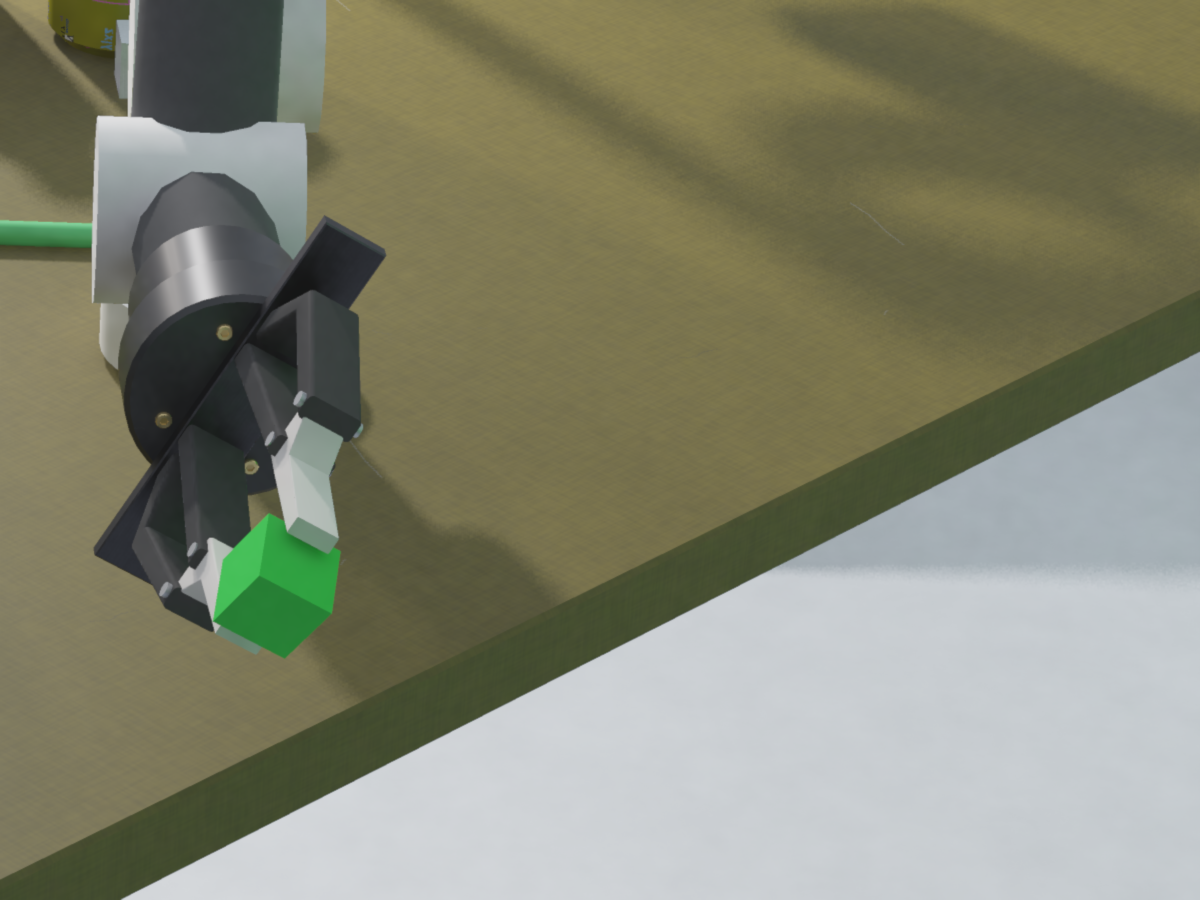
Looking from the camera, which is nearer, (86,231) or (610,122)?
(86,231)

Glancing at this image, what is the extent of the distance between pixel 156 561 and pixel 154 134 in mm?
193

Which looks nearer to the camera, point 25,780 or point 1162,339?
point 25,780

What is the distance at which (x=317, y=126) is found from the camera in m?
1.69

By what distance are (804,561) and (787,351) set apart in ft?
5.36

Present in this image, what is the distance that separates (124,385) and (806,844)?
169.8 cm

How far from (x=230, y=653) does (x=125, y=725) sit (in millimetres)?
59

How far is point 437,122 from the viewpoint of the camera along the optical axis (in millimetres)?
1958

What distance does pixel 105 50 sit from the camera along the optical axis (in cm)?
198.1

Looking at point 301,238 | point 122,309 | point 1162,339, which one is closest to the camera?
point 301,238

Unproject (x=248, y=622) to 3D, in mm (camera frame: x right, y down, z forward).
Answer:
(-98, 48, 1321)

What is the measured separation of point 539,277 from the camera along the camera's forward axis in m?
1.83

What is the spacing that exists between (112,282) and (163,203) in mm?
36

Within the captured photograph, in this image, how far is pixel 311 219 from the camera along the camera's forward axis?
6.114ft

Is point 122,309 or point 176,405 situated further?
point 122,309

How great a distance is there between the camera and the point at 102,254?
1524 mm

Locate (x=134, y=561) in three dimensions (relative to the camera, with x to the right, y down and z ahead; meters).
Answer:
(-0.142, 0.034, 1.445)

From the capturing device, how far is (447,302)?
1807mm

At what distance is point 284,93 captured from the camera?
5.487ft

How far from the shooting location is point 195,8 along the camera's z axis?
1549 mm

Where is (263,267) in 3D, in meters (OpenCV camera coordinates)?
(-0.102, -0.055, 1.440)

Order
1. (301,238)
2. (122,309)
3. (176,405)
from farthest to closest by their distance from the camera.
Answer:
(122,309) > (301,238) > (176,405)

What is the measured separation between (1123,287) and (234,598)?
0.64 m
